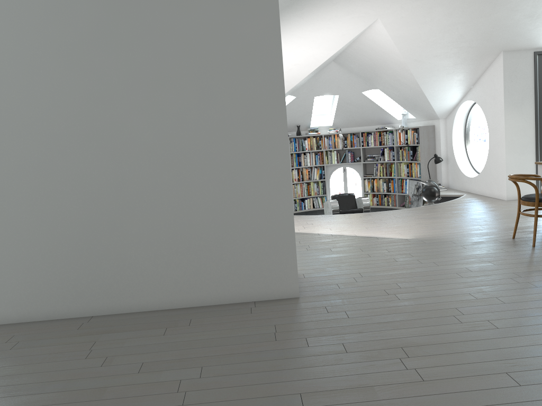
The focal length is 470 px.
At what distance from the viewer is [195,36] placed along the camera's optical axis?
357 cm

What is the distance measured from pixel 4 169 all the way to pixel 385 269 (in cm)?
334

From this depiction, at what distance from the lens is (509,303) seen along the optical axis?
3.35 meters

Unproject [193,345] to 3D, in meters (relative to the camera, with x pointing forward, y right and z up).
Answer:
(3.03, -0.50, -1.02)

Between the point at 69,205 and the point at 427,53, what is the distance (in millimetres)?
6043

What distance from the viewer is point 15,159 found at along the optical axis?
3589mm

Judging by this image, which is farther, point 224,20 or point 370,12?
point 370,12

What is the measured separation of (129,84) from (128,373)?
6.81ft

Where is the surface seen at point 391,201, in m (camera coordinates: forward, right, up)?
(11.47, 2.94, -0.31)

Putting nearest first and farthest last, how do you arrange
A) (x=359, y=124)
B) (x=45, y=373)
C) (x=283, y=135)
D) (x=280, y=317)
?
(x=45, y=373)
(x=280, y=317)
(x=283, y=135)
(x=359, y=124)

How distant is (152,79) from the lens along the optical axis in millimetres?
3587

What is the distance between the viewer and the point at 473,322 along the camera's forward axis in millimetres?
3070

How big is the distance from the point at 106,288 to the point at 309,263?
2.04 metres

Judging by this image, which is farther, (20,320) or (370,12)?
(370,12)

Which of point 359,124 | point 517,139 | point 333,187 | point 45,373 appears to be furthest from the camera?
point 333,187

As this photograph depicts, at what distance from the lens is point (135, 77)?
11.7 feet

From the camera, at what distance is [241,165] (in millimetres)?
3687

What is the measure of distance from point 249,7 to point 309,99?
747 cm

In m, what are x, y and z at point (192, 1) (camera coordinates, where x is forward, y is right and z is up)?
(3.55, -0.59, 1.42)

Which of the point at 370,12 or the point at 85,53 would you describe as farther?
the point at 370,12

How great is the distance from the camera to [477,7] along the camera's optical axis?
6.48m

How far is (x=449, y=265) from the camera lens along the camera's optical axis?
4382mm

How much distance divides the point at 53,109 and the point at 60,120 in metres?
0.10
